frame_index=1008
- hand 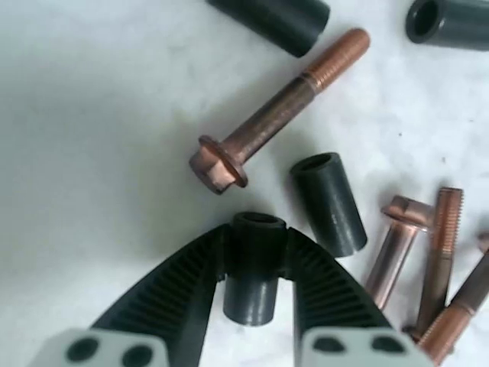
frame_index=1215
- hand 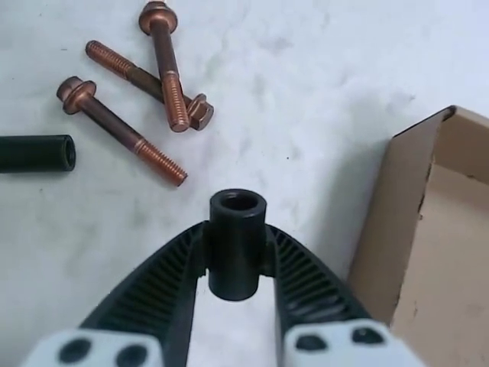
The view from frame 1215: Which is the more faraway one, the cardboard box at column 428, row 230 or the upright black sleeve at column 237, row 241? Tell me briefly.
I'd go with the cardboard box.
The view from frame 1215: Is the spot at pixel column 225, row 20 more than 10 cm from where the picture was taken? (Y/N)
Y
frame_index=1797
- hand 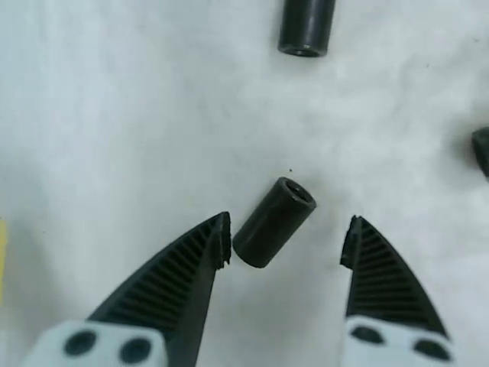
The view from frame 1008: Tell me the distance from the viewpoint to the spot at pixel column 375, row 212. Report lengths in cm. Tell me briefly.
Approximately 14.9 cm.
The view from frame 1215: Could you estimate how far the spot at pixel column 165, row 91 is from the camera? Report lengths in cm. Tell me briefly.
The depth is 17.5 cm.
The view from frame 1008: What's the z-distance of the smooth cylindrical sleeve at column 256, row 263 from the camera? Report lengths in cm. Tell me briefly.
11.7 cm or so.
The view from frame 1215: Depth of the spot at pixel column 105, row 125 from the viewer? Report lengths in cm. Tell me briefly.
It's 17.3 cm away.
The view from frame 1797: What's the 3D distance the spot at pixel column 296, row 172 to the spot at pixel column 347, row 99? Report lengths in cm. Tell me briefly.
Approximately 3.7 cm.
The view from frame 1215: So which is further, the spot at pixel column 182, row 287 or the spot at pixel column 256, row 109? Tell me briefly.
The spot at pixel column 256, row 109, by depth.
